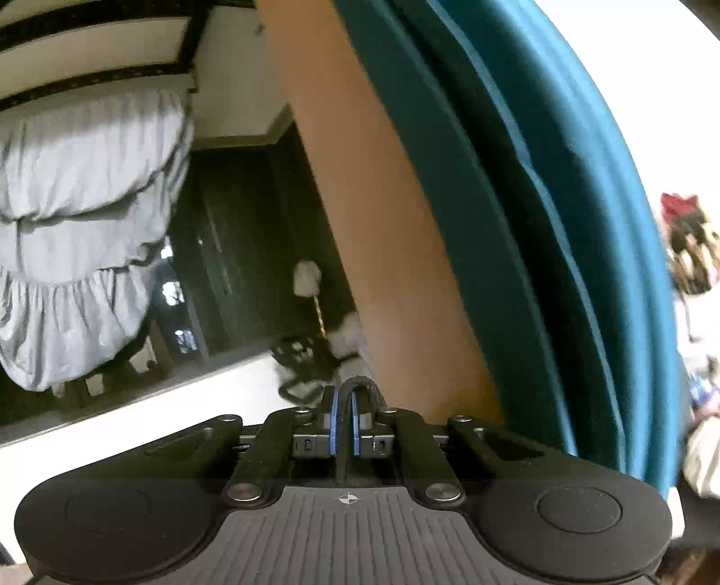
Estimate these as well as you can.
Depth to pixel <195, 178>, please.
Looks like 1937 millimeters.

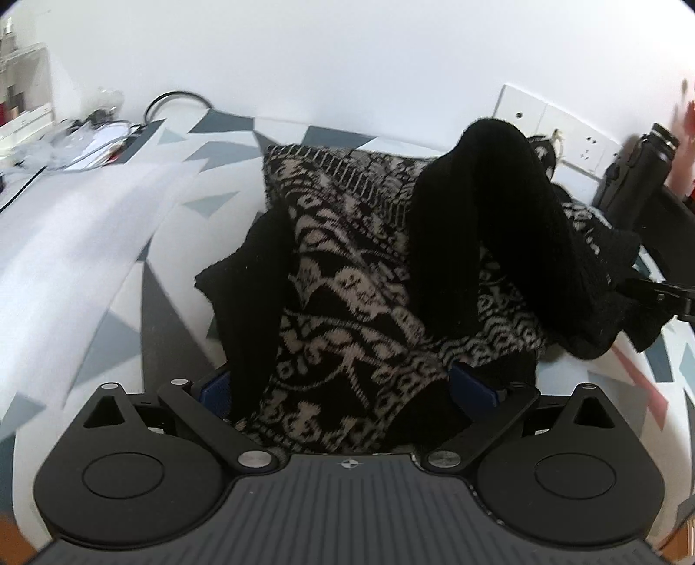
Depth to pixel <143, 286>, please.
Looks like 213 millimeters.

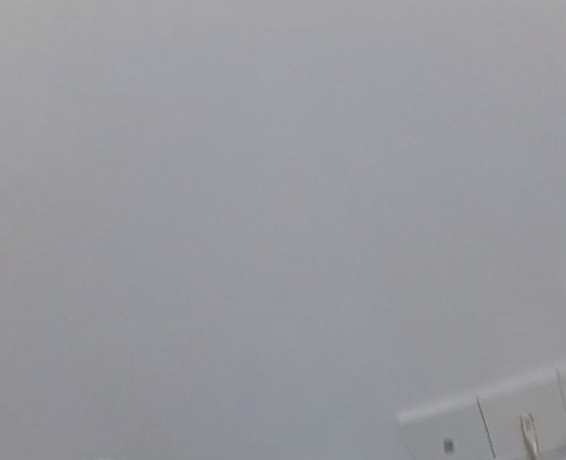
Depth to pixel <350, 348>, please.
Looks like 523 millimeters.

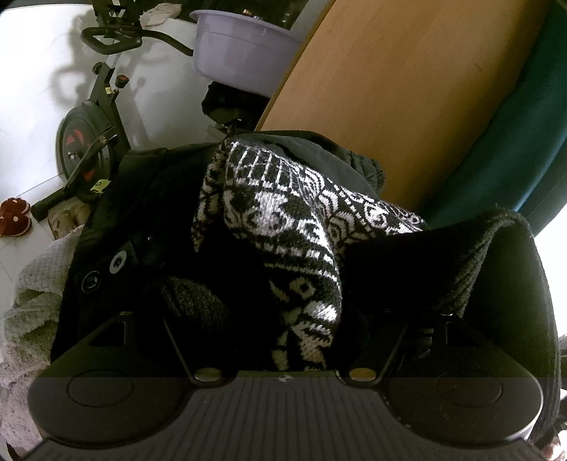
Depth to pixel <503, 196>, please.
Looks like 245 millimeters.

